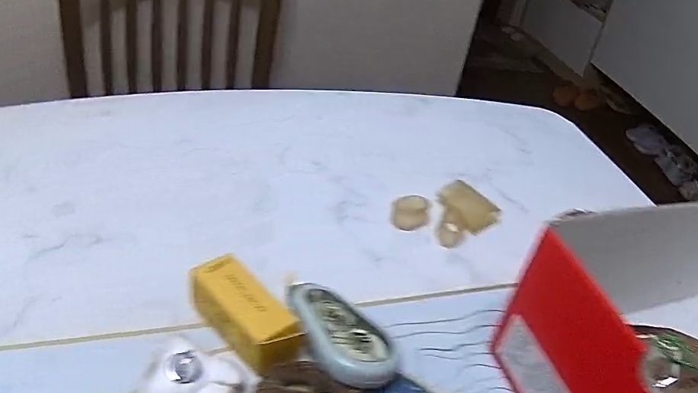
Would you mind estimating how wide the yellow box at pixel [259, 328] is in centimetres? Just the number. 3.9
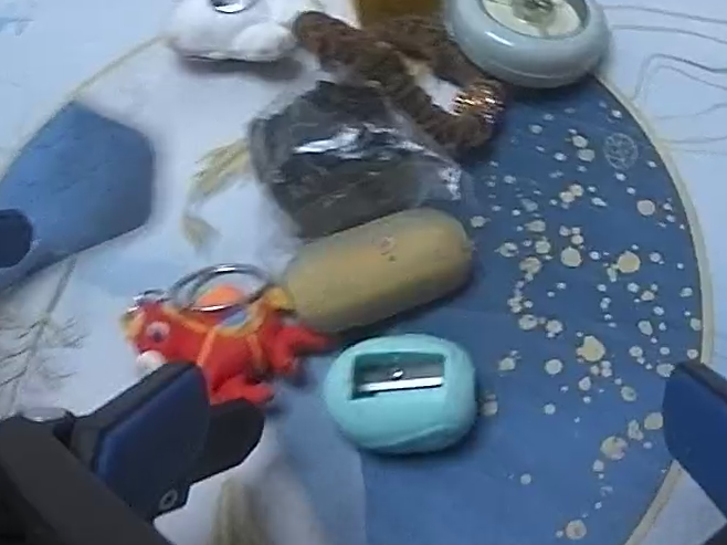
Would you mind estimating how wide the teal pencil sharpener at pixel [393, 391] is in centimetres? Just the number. 3.8
